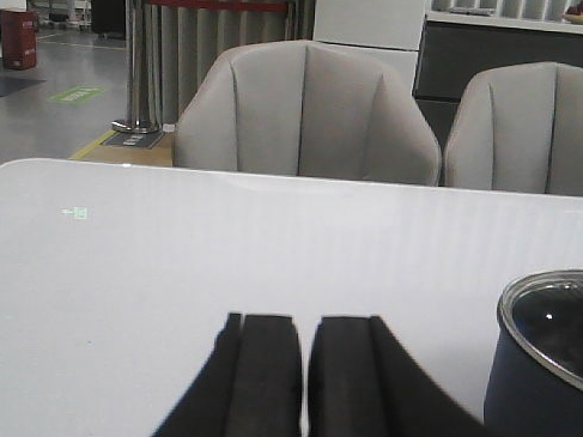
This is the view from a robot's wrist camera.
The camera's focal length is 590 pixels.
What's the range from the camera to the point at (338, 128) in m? 1.137
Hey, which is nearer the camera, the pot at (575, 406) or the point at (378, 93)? pot at (575, 406)
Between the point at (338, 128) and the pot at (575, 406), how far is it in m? 0.890
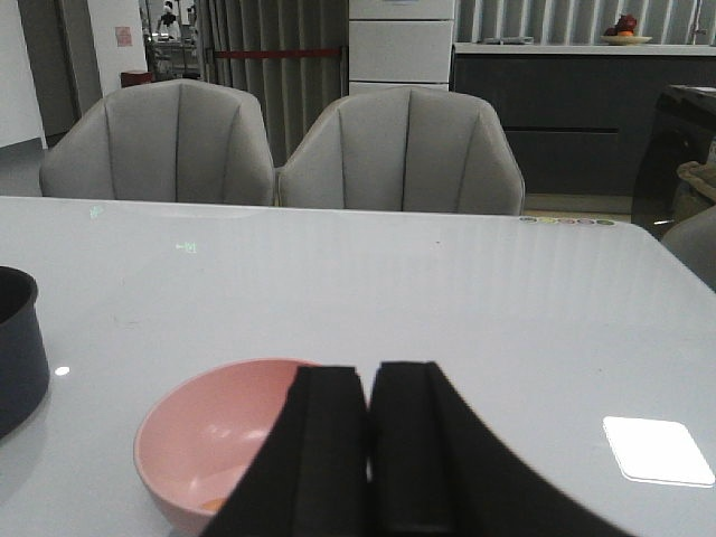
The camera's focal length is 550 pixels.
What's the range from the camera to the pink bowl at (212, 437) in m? 0.363
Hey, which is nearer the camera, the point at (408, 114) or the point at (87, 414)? point at (87, 414)
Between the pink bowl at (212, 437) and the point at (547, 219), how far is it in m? 0.660
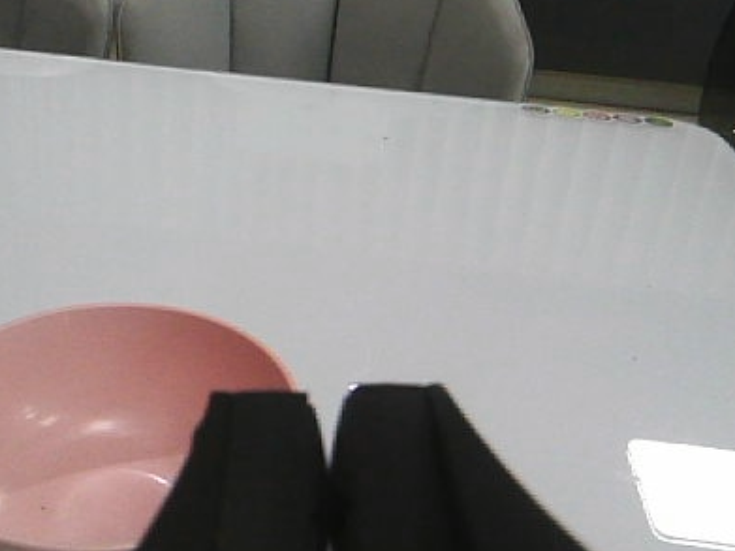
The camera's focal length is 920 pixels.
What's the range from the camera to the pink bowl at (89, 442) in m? 0.373
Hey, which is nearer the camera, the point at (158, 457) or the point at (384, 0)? point at (158, 457)
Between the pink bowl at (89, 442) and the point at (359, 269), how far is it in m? 0.226
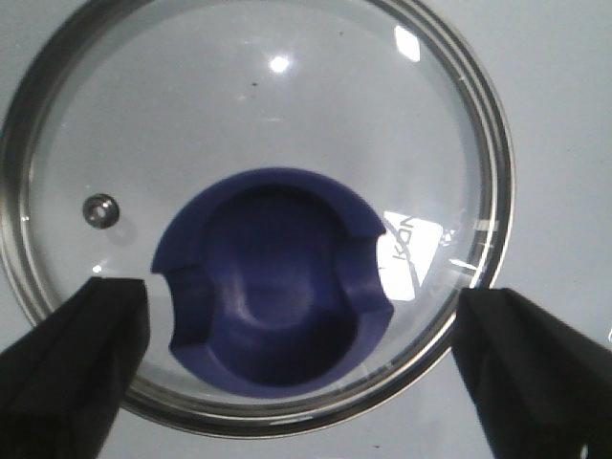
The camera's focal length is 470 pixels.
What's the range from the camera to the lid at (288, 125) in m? 0.163
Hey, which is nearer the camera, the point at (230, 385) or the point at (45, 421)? point at (45, 421)
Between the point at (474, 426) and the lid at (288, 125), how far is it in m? 0.156
